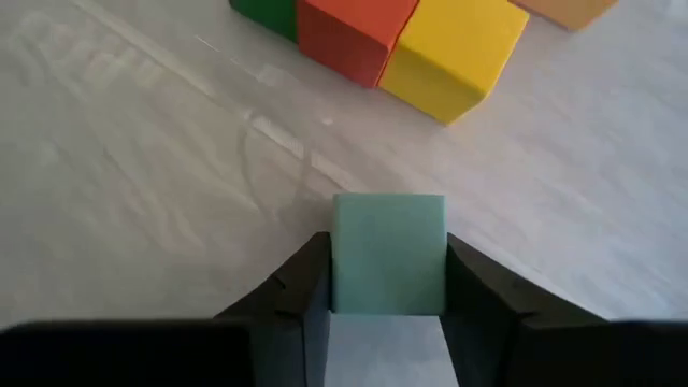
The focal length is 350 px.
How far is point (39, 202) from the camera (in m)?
0.114
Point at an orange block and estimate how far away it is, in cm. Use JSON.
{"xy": [349, 28], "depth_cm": 10.0}
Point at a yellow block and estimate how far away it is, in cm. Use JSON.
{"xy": [462, 32], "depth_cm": 10.2}
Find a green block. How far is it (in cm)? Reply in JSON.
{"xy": [390, 231], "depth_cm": 9.2}
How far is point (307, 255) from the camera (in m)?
0.085
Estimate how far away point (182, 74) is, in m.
0.126
